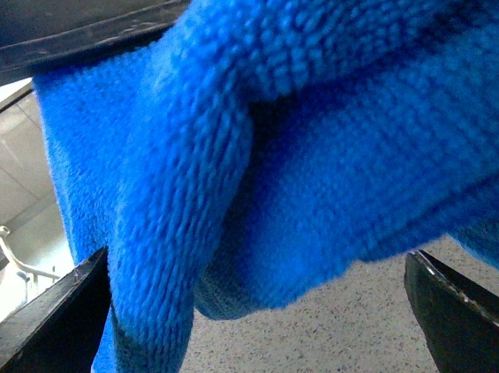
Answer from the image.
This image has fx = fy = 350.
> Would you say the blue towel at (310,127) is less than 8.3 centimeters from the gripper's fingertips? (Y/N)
Y
